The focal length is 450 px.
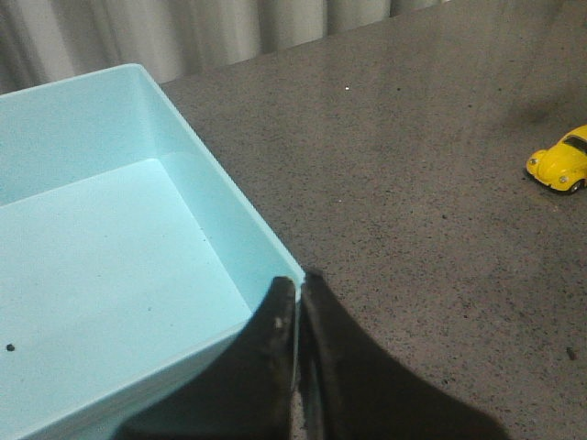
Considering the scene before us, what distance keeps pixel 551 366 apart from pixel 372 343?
10.62 inches

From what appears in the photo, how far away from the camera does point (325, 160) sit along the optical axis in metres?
0.46

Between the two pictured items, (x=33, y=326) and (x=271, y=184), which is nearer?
(x=33, y=326)

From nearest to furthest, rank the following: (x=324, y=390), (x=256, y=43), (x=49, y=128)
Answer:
1. (x=324, y=390)
2. (x=49, y=128)
3. (x=256, y=43)

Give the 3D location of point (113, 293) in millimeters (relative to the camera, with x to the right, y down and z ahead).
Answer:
(-133, 68, 335)

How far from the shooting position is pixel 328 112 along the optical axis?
53.5cm

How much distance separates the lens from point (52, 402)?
277 millimetres

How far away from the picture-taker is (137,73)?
0.40m

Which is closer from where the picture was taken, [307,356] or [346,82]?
[307,356]

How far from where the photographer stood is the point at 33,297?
1.100 feet

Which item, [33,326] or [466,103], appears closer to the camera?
[33,326]

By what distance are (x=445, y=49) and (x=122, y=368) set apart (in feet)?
1.94

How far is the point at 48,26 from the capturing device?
51.1 cm

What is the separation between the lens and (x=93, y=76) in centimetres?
38.0

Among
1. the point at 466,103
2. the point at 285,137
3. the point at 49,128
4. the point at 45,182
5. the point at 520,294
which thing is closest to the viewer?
the point at 520,294

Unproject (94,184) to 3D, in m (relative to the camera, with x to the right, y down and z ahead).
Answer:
(-0.187, -0.016, 0.428)

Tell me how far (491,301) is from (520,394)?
0.07m

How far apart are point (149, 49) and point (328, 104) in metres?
0.24

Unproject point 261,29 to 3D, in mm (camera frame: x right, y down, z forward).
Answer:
(-46, -247, 652)

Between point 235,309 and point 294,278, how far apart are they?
115 mm

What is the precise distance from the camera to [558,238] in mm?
372

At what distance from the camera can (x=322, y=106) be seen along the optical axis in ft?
1.78

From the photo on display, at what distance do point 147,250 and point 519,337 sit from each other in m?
0.28
